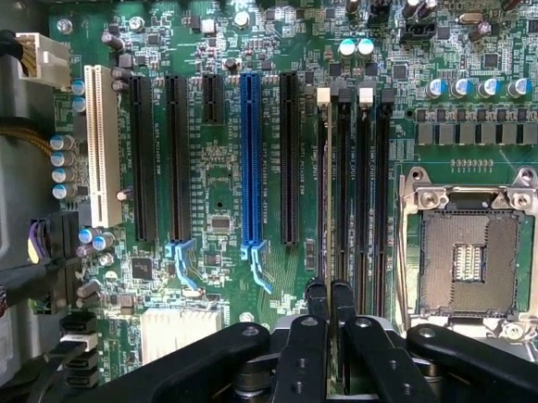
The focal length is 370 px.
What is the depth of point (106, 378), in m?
0.22
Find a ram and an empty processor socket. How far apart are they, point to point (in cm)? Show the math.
Ram: at (325, 191), depth ≈ 19.7 cm
Empty processor socket: at (469, 258), depth ≈ 19.4 cm
Offset in the image plane ≈ 8.5 cm
Depth offset = 19.7 - 19.4 = 0.3 cm
Distance = sqrt(offset in the image plane^2 + depth offset^2) = sqrt(8.5^2 + 0.3^2) = 8.5 cm
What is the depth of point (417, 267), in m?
0.20
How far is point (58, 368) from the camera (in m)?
0.21
